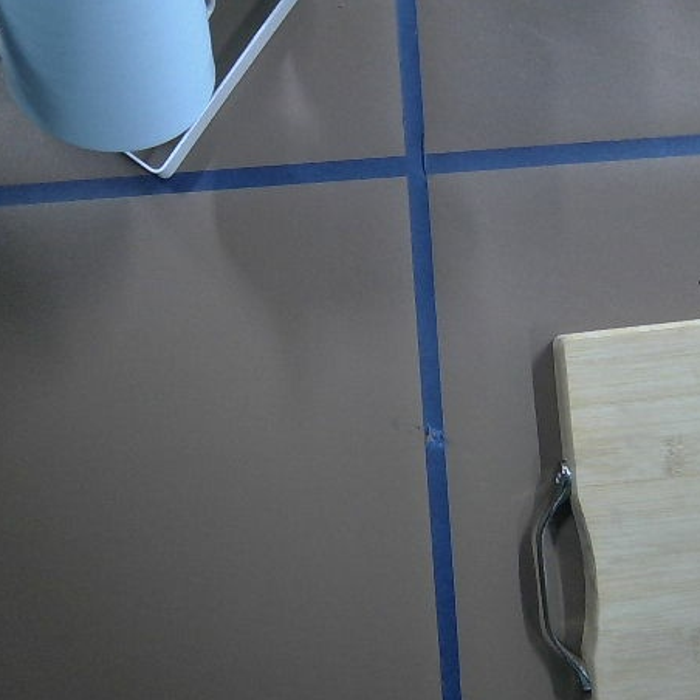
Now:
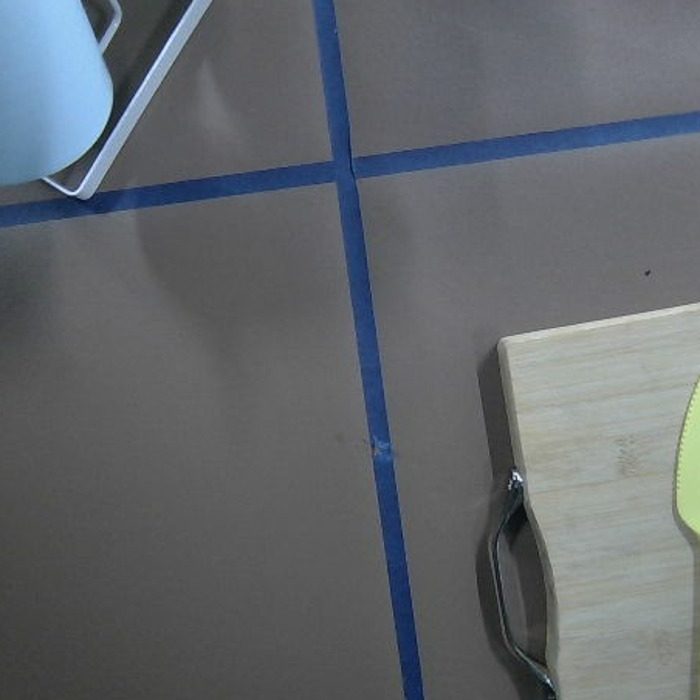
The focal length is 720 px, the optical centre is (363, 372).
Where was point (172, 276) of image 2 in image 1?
[244, 257]
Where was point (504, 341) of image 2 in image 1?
[561, 338]
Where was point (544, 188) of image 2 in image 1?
[606, 194]
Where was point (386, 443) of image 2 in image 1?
[439, 431]
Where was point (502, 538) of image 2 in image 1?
[547, 529]
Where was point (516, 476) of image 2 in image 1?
[565, 469]
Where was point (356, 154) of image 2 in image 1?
[429, 150]
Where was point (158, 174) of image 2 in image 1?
[237, 158]
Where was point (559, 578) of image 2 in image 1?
[601, 571]
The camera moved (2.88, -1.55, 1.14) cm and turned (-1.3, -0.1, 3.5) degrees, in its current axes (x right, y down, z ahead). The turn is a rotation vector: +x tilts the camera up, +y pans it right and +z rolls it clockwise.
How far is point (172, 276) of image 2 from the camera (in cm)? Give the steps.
In image 1: (244, 257)
Lens distortion: small
With the camera's turn undone = (244, 257) rotated by (1.3, 0.1, -3.5) degrees = (238, 248)
Parallax in x = 238 - 172 = 66 px
Pixels from centre = 238 - 363 = -125 px
Depth = (focal length · move right - pixels from centre · move ahead) / parallax = (720 · 2.88 - (-125) · 1.14) / 66 = (2073.6 - (-142.5)) / 66 = 2216.1 / 66 = 33.6 cm
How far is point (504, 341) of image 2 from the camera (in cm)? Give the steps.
In image 1: (561, 338)
Lens distortion: small
With the camera's turn undone = (561, 338) rotated by (1.3, 0.1, -3.5) degrees = (560, 310)
Parallax in x = 560 - 504 = 56 px
Pixels from centre = 560 - 363 = 197 px
Depth = (focal length · move right - pixels from centre · move ahead) / parallax = (720 · 2.88 - 197 · 1.14) / 56 = (2073.6 - 224.58) / 56 = 1849.02 / 56 = 33.0 cm
